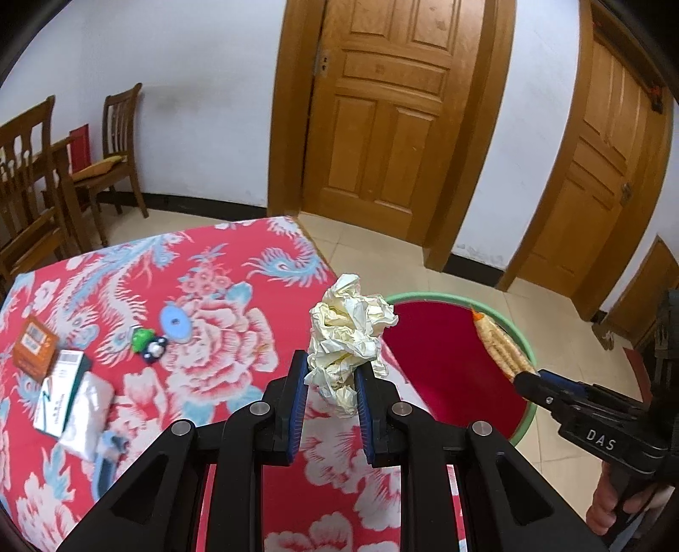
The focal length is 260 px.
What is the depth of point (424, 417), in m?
0.071
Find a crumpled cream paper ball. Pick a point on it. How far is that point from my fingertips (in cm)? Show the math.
Where the fingertips would meet: pixel (333, 359), depth: about 13.1 cm
Crumpled cream paper ball: pixel (350, 336), depth: about 10.8 cm
Forward = object depth - fingertip depth = 10.8 - 13.1 = -2.3 cm
Right of the fingertips: about 0.7 cm
Down from the fingertips: about -1.6 cm
Total distance = sqrt(forward^2 + right^2 + down^2) = sqrt((-2.3)^2 + 0.7^2 + (-1.6)^2) = 2.9 cm
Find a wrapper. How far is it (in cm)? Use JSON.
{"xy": [505, 344], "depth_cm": 17.0}
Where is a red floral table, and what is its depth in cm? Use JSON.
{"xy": [221, 297], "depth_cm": 25.8}
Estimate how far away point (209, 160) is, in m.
1.212
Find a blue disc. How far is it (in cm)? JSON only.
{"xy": [176, 323], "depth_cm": 22.2}
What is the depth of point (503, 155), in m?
0.862
